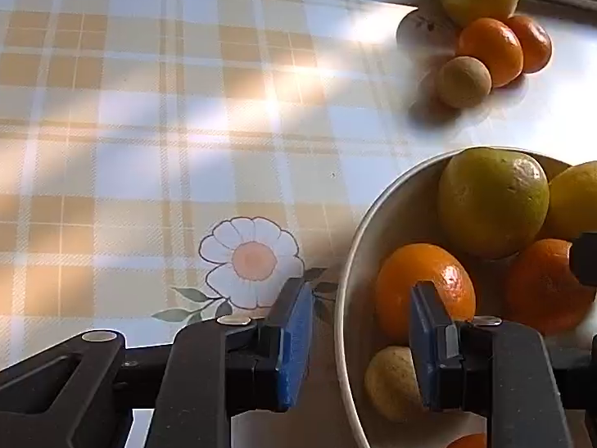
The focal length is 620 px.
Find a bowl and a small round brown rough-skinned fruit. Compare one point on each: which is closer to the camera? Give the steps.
Bowl: at (403, 217), depth ≈ 23.8 cm
Small round brown rough-skinned fruit: at (462, 84), depth ≈ 30.7 cm
Compare the depths: 23.8 < 30.7
Closer to the camera: bowl
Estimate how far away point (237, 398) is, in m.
0.098
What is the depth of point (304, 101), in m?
0.286
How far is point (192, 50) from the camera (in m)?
0.282
